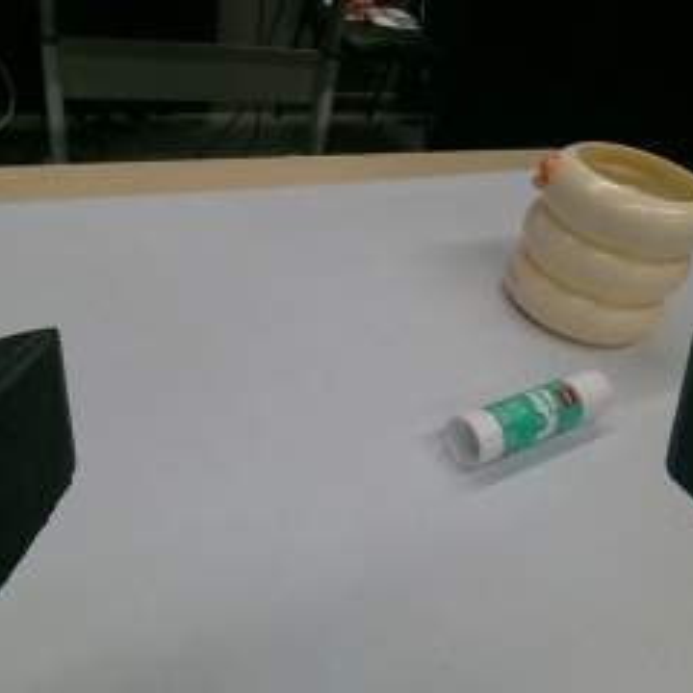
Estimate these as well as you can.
Prompt: how wide would u say the glue stick is
(Unit: centimeters)
Response: About 2.3 centimeters.

